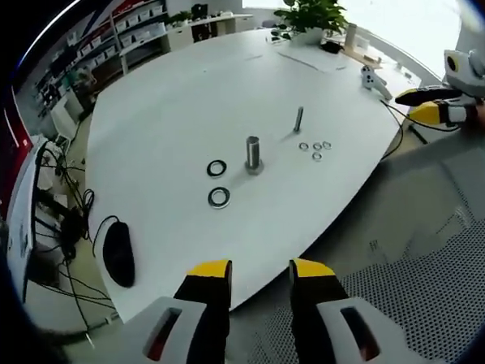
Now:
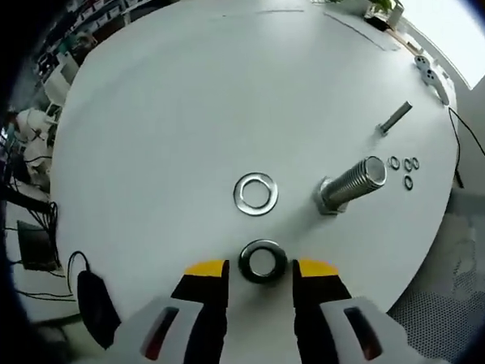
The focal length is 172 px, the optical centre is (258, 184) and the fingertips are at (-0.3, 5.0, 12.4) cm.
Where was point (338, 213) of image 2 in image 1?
[258, 172]
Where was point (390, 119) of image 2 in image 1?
[296, 121]
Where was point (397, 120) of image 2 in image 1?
[300, 121]
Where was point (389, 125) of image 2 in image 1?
[298, 125]
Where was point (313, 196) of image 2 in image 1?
[245, 165]
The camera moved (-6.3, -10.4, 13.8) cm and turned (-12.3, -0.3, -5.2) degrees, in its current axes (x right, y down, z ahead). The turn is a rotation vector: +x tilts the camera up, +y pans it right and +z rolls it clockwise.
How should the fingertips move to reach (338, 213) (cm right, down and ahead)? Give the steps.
In image 1: (258, 172)
Lens distortion: small
Corrected for the turn = (258, 172) rotated by (12.3, 0.3, 5.2) degrees = (262, 134)
Disparity in y = 134 - 213 = -79 px
Pixels from centre = 134 - 184 = -50 px
Depth = (focal length × move down - pixels from centre × move ahead) / disparity = (172 × (-10.4) - (-50) × 13.8) / (-79) = (-1788.8 - (-690)) / (-79) = -1098.8 / (-79) = 13.9 cm
Right of the camera ≈ 7.1 cm
Down from the camera ≈ 2.6 cm
From the fingertips = (right, down, depth) - fingertips = (7.1, 2.6, 13.9) - (-0.3, 5.0, 12.4) = (7.4, -2.4, 1.5) cm
Between the fingers? no
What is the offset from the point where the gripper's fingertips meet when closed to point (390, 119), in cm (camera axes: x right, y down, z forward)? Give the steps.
In image 1: (296, 121)
Lens distortion: too large to triangulate
Estimated depth ≈ 14.3 cm
Right of the camera ≈ 15.1 cm
Down from the camera ≈ -7.3 cm
From the fingertips = (right, down, depth) - fingertips = (15.1, -7.3, 14.3) - (-0.3, 5.0, 12.4) = (15.4, -12.3, 1.9) cm
Between the fingers? no
